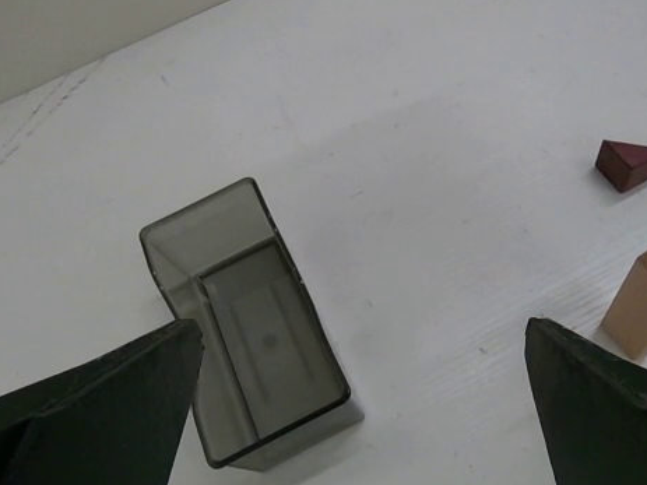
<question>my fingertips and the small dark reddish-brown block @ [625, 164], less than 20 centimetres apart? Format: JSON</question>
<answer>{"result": false}</answer>
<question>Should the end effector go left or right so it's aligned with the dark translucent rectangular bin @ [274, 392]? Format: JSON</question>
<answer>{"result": "left"}</answer>
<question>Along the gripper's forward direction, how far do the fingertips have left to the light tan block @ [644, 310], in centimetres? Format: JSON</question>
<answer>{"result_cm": 7.6}</answer>
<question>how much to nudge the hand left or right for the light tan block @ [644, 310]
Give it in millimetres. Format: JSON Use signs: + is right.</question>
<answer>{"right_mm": 140}</answer>
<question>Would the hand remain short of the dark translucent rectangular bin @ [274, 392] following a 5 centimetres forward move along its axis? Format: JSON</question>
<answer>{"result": true}</answer>
